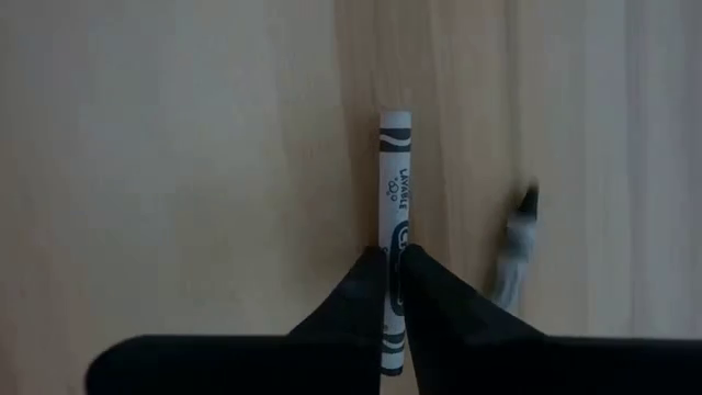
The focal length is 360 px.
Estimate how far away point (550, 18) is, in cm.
10.6
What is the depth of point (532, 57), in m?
0.11
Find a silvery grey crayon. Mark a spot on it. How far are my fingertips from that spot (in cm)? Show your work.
Where the fingertips would meet: at (390, 259), depth: about 10.9 cm
Silvery grey crayon: at (396, 120), depth: about 9.8 cm
Forward = object depth - fingertip depth = 9.8 - 10.9 = -1.1 cm
Right of the fingertips: about 0.1 cm
Down from the fingertips: about -4.0 cm
Total distance = sqrt(forward^2 + right^2 + down^2) = sqrt((-1.1)^2 + 0.1^2 + (-4.0)^2) = 4.1 cm
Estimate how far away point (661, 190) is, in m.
0.12
